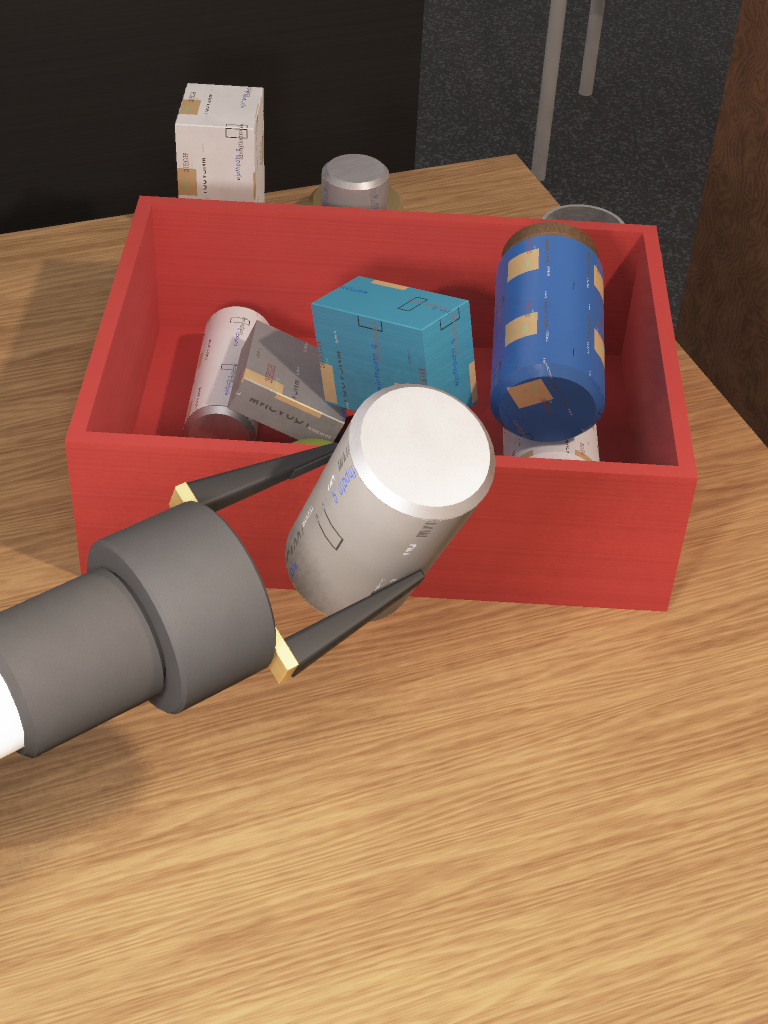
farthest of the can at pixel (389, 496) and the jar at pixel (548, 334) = The jar
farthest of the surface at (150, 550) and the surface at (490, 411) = The surface at (490, 411)
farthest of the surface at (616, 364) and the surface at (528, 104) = The surface at (528, 104)
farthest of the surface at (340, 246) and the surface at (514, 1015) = The surface at (340, 246)
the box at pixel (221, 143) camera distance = 51.1 inches
